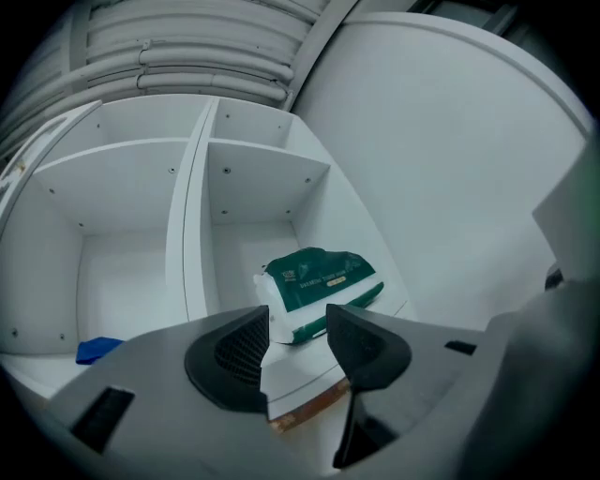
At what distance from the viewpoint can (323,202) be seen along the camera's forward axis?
1.130 ft

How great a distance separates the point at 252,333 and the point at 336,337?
0.178ft

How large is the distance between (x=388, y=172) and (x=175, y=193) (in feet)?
2.140

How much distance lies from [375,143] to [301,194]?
0.466m

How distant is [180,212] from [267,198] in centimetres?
24.6

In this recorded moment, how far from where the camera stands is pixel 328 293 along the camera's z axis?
5.93 inches

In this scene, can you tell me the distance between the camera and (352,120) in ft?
1.918

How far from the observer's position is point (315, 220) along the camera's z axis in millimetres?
381

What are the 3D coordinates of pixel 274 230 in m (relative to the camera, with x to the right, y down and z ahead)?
(-0.082, -0.027, 0.442)

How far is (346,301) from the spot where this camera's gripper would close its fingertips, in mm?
66

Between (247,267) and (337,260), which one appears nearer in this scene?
(337,260)

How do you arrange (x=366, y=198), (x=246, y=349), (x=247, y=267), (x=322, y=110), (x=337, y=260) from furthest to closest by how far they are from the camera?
(x=322, y=110)
(x=366, y=198)
(x=247, y=267)
(x=337, y=260)
(x=246, y=349)

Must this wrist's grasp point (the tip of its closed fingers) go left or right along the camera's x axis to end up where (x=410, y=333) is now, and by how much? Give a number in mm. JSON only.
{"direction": "right", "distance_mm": 36}

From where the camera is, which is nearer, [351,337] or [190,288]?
[351,337]

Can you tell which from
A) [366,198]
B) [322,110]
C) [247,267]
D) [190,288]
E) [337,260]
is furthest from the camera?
[322,110]

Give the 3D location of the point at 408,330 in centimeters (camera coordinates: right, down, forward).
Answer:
(4.5, 3.8, 4.4)

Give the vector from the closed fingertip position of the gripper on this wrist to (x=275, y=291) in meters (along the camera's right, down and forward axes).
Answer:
(-0.033, -0.001, 0.024)

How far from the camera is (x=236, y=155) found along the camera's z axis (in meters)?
0.213

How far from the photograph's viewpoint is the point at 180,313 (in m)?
0.079

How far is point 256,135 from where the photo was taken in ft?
1.439

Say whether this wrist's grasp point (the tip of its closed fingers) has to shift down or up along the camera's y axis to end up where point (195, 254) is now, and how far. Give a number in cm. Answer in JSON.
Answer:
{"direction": "up", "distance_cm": 4.0}

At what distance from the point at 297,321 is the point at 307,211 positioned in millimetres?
326

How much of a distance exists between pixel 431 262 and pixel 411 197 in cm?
24.2

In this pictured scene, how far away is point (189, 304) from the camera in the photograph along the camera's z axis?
85mm

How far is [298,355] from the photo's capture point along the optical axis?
0.101 meters

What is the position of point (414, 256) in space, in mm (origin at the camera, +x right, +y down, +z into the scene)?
(420, 66, 435)

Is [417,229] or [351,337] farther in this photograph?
[417,229]
